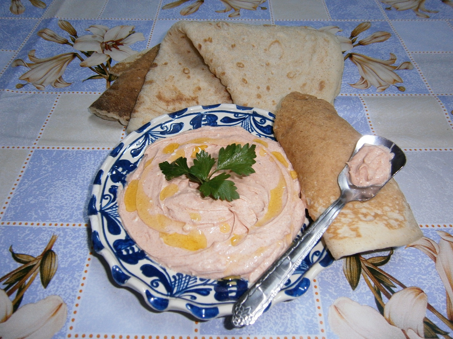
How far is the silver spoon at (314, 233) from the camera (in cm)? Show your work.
Edges: (394, 142), (233, 312)
Actual span across the line of sight ≈ 17.8 cm
Apparent span = √((394 − 233)² + (312 − 142)²) = 234 px
Focal length ≈ 340 px
Distance from the camera = focal length × actual span ÷ apparent span = 340 × 17.8 ÷ 234 = 25.9 cm
